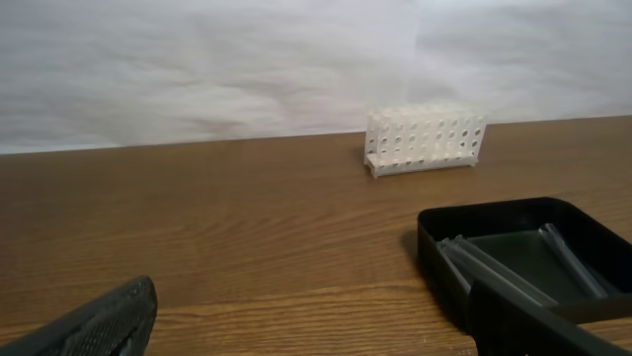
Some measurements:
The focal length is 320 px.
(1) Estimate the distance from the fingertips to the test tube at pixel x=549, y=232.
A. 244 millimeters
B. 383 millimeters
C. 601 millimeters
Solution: B. 383 millimeters
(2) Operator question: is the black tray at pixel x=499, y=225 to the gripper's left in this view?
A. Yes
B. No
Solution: B. No
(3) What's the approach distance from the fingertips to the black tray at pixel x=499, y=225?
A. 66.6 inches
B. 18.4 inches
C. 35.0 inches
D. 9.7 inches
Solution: D. 9.7 inches
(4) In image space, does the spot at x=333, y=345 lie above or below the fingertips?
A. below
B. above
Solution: A. below
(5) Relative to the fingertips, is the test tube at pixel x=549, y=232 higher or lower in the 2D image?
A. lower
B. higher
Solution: B. higher
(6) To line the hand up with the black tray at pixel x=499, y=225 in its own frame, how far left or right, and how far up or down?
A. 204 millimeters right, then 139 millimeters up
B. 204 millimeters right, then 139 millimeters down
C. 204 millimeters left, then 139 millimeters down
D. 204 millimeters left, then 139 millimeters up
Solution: B. 204 millimeters right, then 139 millimeters down
